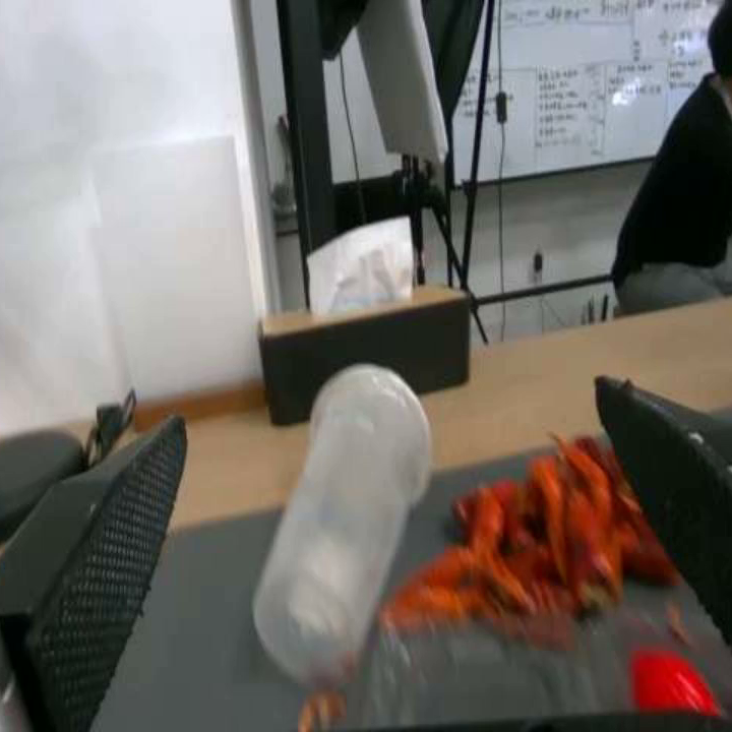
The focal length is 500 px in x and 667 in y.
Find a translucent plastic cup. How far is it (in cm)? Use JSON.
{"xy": [348, 519], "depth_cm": 28.3}
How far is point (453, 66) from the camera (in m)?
1.131
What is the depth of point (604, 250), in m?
2.739
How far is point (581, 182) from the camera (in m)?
2.612
